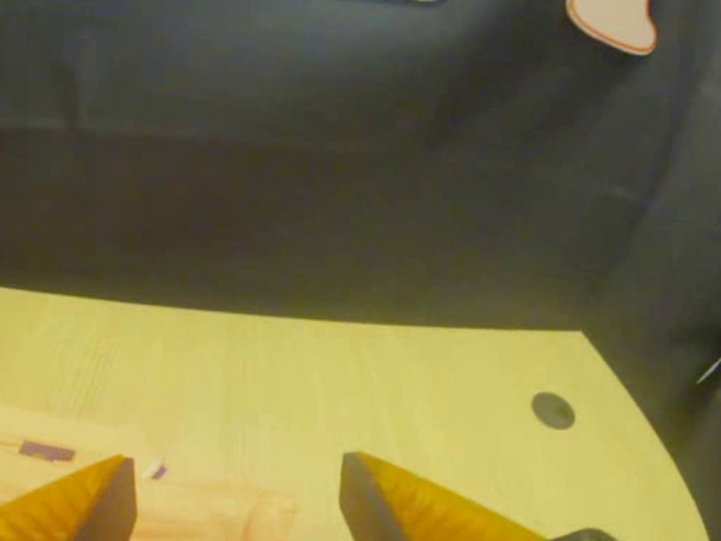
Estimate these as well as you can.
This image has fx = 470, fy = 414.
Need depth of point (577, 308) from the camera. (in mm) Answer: 561 millimetres
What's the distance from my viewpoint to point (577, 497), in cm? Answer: 33.6 centimetres
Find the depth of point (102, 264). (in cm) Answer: 41.0 centimetres
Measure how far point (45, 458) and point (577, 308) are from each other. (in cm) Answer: 59.5 centimetres
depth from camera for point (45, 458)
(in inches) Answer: 9.2 inches
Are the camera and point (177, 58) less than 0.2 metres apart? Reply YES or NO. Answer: NO
